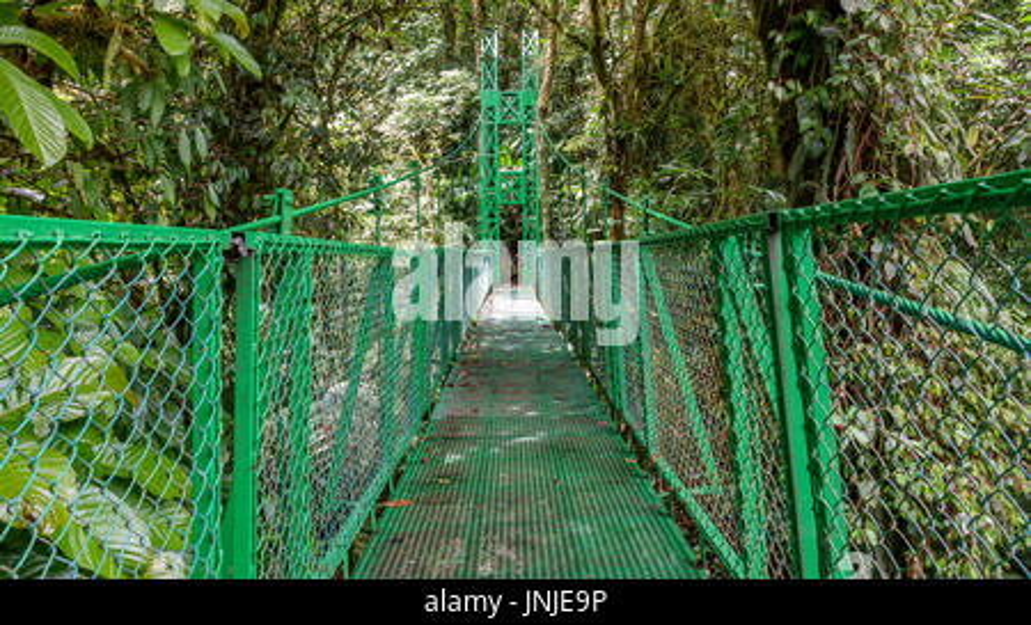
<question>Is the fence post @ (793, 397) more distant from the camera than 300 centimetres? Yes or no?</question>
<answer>no</answer>
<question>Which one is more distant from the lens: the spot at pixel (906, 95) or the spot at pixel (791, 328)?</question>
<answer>the spot at pixel (906, 95)</answer>
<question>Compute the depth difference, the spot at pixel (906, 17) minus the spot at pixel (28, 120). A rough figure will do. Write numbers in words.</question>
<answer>one hundred twelve centimetres</answer>
